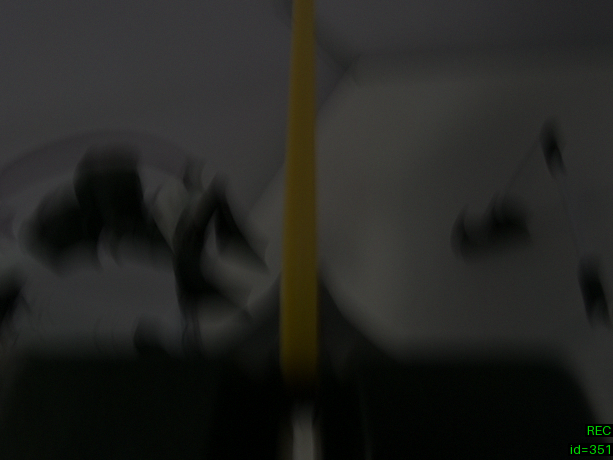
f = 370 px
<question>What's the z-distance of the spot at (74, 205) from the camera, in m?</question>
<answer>0.468 metres</answer>
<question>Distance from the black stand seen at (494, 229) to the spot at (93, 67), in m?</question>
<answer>0.826 metres</answer>
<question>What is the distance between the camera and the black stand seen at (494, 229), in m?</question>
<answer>0.369 metres</answer>
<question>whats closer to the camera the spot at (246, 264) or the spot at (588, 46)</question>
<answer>the spot at (588, 46)</answer>
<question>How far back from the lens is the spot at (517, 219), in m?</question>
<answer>0.355 metres</answer>
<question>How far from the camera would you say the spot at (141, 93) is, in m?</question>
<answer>0.820 metres</answer>
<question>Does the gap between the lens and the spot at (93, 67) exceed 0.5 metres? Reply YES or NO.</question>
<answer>YES</answer>
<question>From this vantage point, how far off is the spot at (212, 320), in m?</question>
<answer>0.848 metres</answer>
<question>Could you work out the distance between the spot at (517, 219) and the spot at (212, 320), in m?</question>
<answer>0.679 metres</answer>
